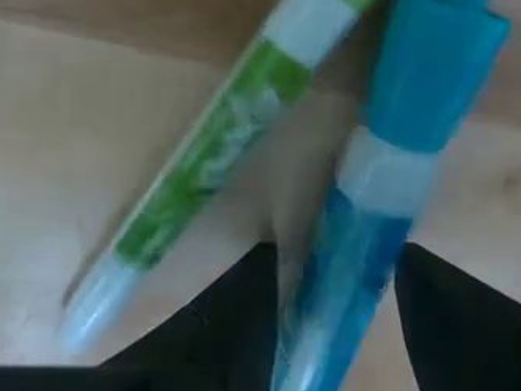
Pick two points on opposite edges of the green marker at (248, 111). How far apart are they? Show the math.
Real size ~ 1.0 cm
Edge pixels: (220, 90), (268, 126)
Size in the image = sqrt((268 - 220)**2 + (126 - 90)**2) = 60 px
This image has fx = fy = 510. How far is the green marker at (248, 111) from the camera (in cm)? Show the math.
Distance from the camera = focal length * real size / size in the image = 510 * 1.0 / 60 = 8.5 cm
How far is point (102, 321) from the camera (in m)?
0.11
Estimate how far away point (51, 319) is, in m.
0.12
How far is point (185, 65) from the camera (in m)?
0.09
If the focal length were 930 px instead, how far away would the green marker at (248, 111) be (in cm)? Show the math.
Distance from the camera = focal length * real size / size in the image = 930 * 1.0 / 60 = 15.5 cm
